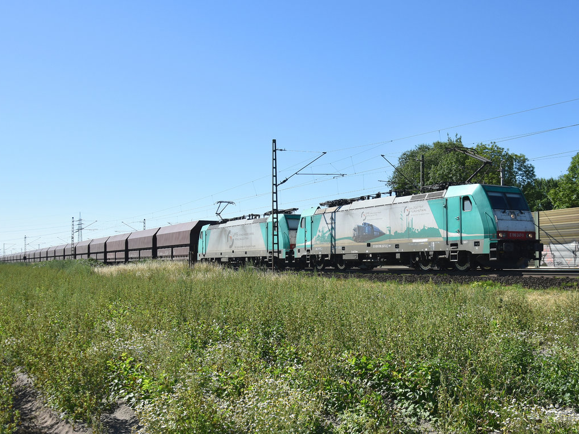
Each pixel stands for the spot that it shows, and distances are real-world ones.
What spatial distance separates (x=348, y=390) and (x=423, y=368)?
0.89 meters

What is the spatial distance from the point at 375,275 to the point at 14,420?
540 inches

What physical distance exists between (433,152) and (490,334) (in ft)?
182

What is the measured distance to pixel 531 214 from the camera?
16.9 meters

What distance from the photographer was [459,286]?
461 inches

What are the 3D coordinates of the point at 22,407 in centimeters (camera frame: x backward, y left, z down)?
(-587, 359, 256)

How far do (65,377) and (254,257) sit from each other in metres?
22.4

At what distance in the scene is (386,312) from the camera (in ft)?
25.8

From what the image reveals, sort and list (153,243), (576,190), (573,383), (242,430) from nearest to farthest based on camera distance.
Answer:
1. (242,430)
2. (573,383)
3. (153,243)
4. (576,190)

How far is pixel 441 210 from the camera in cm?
1756

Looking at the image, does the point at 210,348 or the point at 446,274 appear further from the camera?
the point at 446,274

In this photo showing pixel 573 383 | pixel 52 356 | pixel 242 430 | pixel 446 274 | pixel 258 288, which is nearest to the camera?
pixel 242 430

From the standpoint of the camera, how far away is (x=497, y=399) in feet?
15.0

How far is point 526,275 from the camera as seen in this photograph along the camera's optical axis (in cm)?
1514

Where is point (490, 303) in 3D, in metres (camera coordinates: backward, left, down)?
(-8.90, -3.98, 1.72)

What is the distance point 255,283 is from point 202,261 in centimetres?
1847

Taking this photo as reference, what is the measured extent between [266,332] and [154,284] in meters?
7.34

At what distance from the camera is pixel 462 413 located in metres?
4.04

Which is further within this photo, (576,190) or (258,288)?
(576,190)

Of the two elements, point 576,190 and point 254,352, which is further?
point 576,190

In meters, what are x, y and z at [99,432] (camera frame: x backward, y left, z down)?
(-4.76, 2.06, 2.34)

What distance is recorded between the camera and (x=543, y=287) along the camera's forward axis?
1236 cm

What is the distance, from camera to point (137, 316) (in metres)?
8.59
